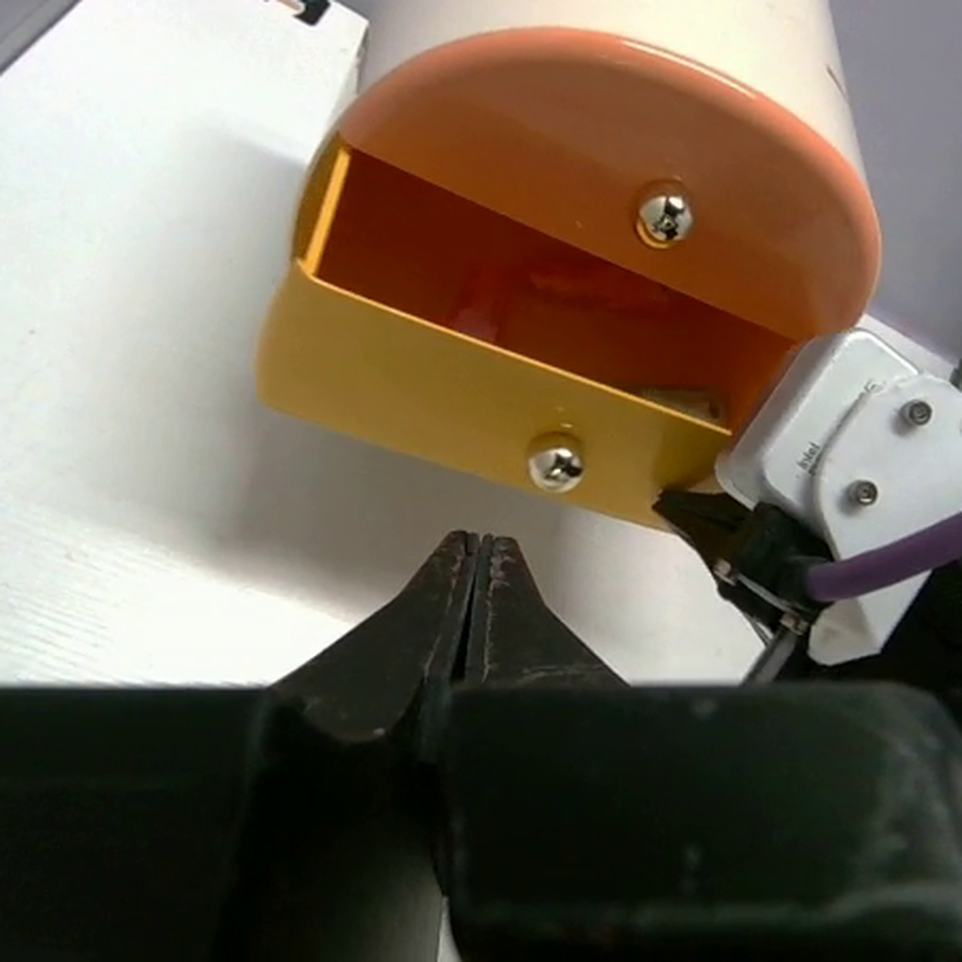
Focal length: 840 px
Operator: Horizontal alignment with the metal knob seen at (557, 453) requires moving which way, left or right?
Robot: Right
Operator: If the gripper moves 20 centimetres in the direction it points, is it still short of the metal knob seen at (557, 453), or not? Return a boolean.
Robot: False
